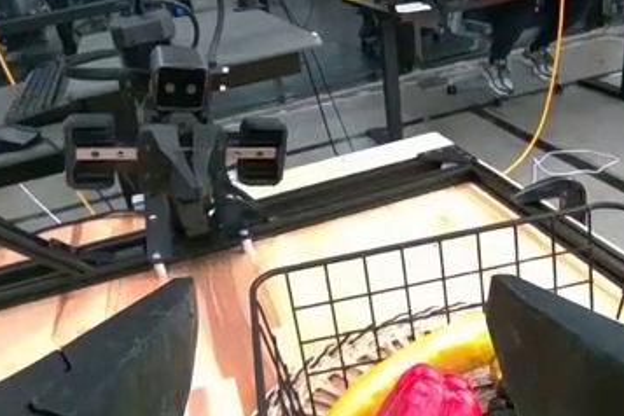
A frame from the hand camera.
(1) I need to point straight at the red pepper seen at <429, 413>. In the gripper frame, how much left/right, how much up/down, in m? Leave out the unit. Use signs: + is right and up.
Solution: +0.066, -0.178
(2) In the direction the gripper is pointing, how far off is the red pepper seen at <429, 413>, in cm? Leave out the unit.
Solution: 17.0
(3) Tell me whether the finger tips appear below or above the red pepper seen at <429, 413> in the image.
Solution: above
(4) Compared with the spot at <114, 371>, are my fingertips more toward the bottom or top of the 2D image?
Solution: top
